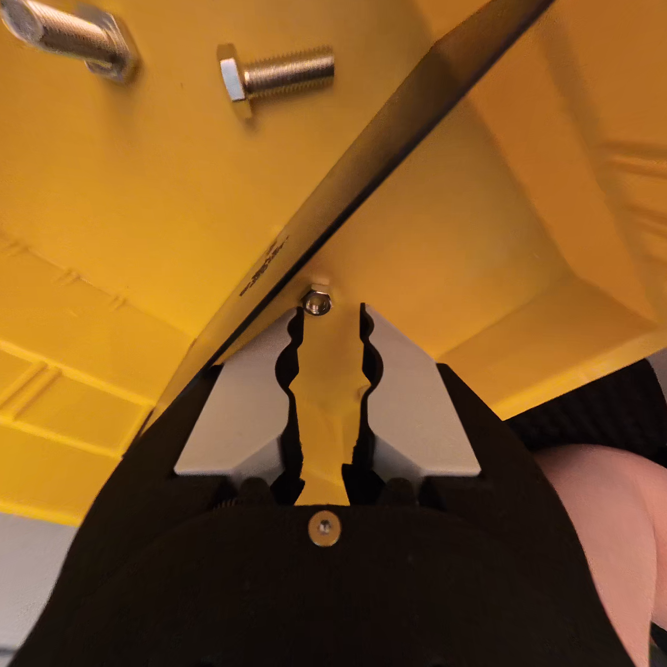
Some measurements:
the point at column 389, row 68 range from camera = 10.2cm
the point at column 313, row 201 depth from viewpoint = 11.0cm
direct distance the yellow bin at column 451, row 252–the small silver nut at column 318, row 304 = 7.5cm
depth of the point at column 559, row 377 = 13.5cm
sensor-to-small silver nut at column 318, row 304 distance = 15.5cm
